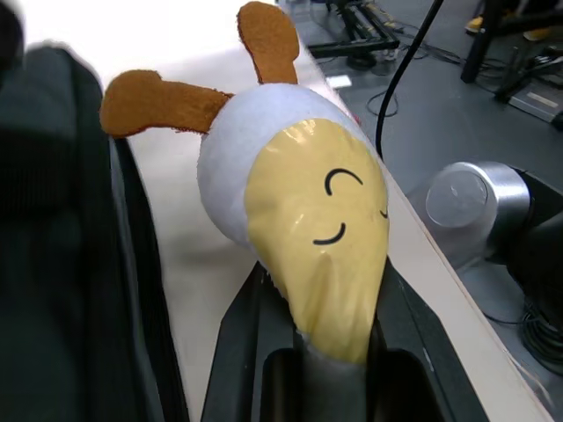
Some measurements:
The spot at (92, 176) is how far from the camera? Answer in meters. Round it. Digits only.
0.13

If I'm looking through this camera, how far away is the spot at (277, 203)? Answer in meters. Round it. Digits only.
0.07

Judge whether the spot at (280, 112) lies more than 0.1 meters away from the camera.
no

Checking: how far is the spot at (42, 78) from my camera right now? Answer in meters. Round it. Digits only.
0.16

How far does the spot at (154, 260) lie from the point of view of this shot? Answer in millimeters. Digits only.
134

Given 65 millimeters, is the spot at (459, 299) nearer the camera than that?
no

